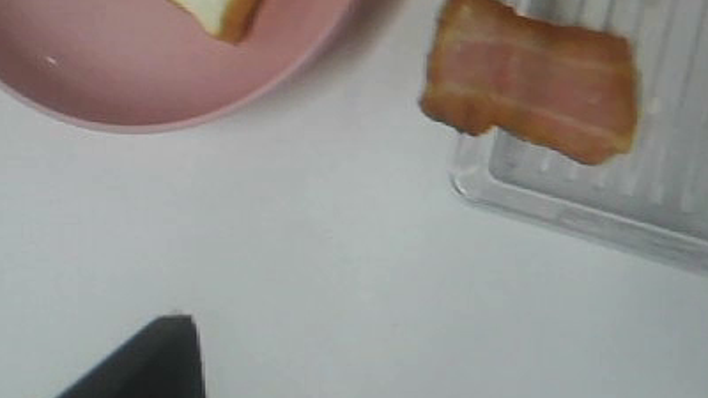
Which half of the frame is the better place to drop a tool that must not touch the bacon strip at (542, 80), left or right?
left

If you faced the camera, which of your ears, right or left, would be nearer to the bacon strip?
left

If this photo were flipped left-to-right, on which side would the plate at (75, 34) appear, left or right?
right

